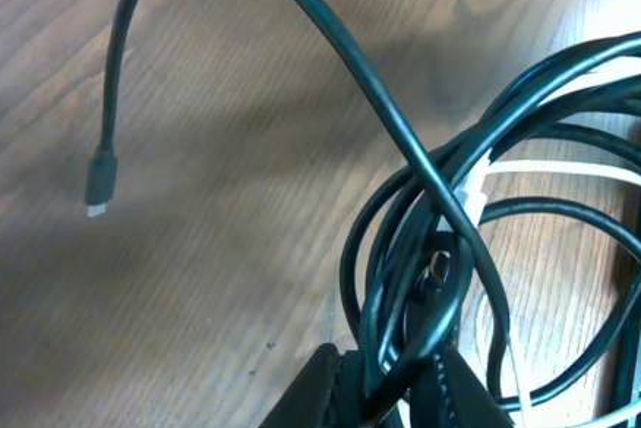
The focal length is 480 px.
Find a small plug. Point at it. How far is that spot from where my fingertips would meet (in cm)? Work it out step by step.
Where the fingertips would meet: at (388, 375), depth ≈ 9.5 cm
Small plug: at (101, 172), depth ≈ 27.3 cm
Forward = object depth − fingertip depth = 27.3 − 9.5 = 17.8 cm
Right of the fingertips ≈ -16.8 cm
Down from the fingertips ≈ -5.4 cm
Distance = √(forward² + right² + down²) = √(17.8² + (-16.8)² + (-5.4)²) = 25.1 cm
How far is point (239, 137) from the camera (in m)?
0.306
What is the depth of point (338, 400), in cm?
7.9
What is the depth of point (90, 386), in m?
0.238
